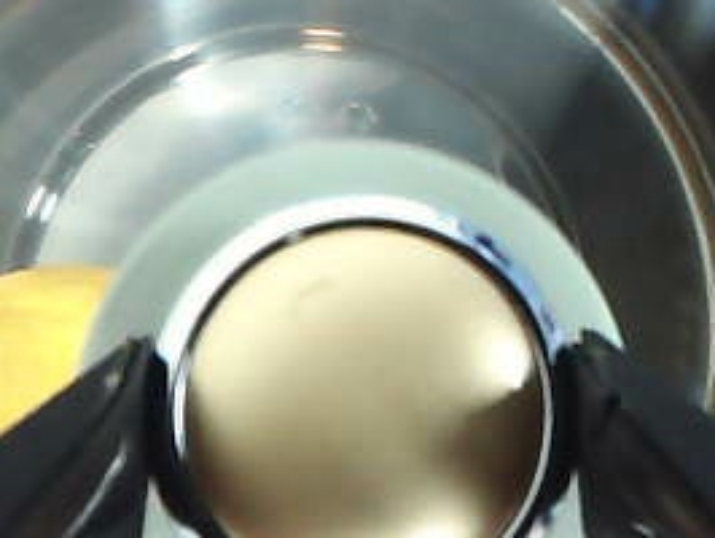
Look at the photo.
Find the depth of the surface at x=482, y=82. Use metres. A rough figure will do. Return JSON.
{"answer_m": 0.28}

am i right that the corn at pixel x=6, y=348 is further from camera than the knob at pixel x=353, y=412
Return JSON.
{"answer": true}

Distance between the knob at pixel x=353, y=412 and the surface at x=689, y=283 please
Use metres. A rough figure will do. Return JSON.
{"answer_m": 0.17}

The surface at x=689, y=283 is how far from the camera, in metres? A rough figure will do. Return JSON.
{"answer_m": 0.27}

